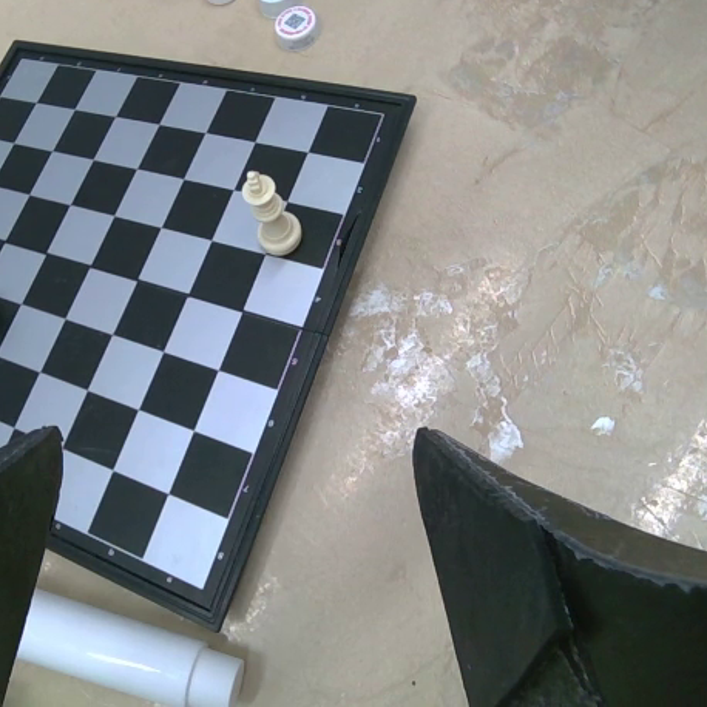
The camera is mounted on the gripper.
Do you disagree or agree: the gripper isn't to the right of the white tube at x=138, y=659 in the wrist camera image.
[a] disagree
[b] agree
[a] disagree
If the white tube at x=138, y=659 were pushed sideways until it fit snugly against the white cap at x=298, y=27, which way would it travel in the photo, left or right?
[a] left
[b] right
[b] right
